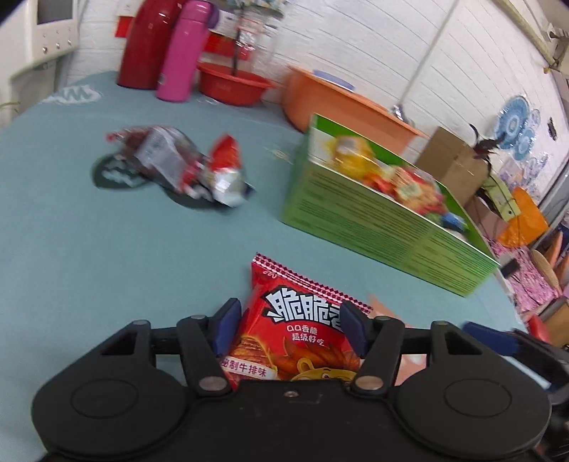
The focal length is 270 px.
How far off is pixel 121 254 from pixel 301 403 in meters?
0.161

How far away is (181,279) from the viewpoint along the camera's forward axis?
0.546 ft

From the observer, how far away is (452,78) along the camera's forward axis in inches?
25.82

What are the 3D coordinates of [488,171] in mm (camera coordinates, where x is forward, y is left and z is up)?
(742, -716, 261)

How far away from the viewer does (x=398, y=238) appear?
0.830ft

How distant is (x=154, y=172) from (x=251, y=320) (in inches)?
6.75

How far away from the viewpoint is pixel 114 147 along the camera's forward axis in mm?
235

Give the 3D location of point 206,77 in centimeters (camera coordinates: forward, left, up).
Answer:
(43.4, 17.0, 33.2)

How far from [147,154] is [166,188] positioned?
3.9cm

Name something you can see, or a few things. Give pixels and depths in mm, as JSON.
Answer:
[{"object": "red snack bag", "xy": [302, 334], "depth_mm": 131}, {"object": "counter", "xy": [107, 249], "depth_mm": 153}]

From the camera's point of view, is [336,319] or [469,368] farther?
[336,319]

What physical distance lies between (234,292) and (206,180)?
115mm

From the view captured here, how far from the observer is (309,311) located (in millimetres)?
139

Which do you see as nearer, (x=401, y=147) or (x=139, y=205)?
(x=139, y=205)

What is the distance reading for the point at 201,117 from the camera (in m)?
0.380

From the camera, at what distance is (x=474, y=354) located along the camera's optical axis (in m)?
0.066

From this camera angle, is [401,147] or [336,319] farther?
[401,147]

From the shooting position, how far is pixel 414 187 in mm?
300
